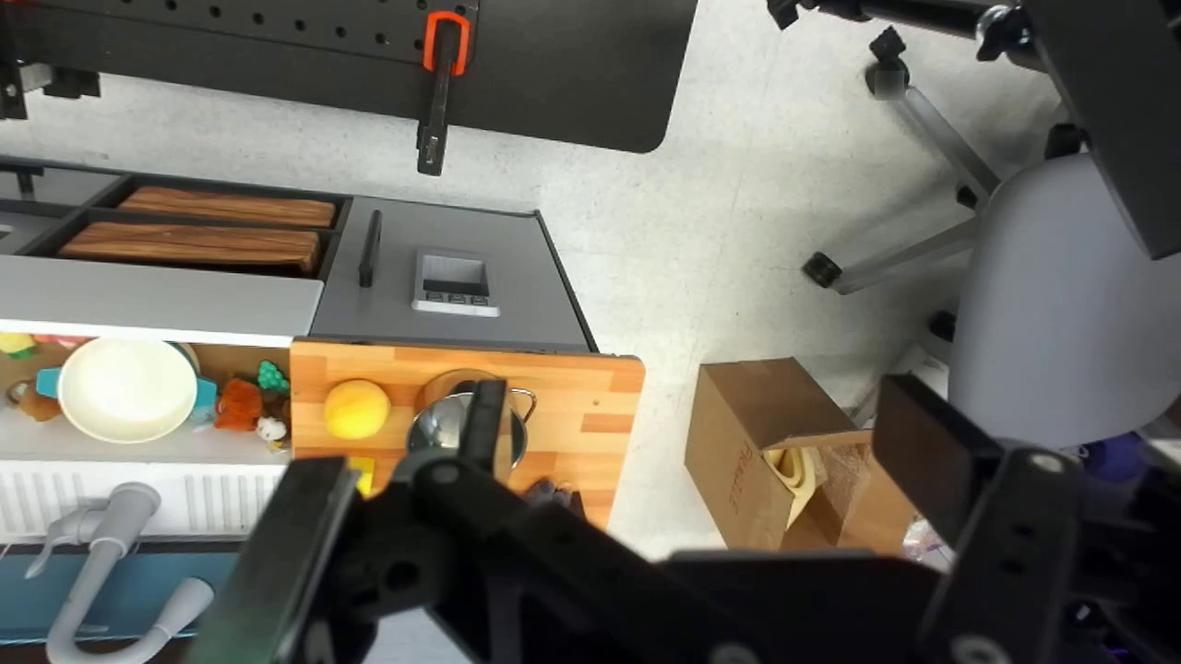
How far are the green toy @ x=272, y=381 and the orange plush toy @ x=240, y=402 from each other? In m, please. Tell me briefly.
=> Around 0.041 metres.
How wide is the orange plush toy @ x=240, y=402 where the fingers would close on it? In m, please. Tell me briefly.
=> Best guess: 0.050 metres.
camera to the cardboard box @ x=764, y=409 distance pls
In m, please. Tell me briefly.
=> Maybe 1.370 metres.
